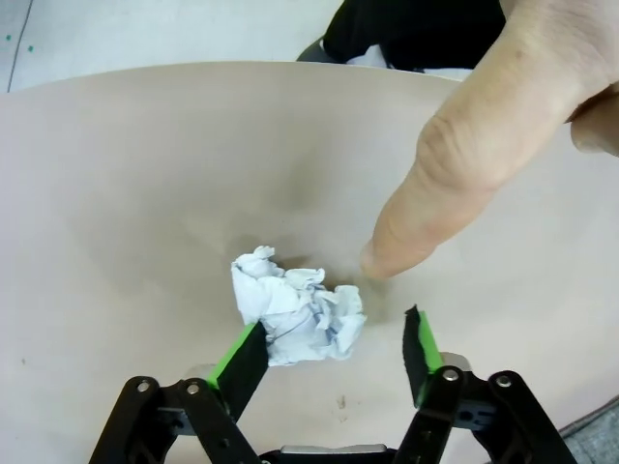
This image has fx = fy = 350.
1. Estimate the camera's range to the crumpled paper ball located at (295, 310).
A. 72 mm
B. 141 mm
B. 141 mm
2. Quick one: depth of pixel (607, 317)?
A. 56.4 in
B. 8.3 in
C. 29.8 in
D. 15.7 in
B. 8.3 in
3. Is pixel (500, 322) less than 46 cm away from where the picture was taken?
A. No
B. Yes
B. Yes
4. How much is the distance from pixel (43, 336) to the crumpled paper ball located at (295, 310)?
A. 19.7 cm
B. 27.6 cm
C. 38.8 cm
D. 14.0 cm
D. 14.0 cm
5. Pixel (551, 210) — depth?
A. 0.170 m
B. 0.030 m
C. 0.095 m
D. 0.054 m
A. 0.170 m
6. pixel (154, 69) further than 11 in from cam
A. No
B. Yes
A. No
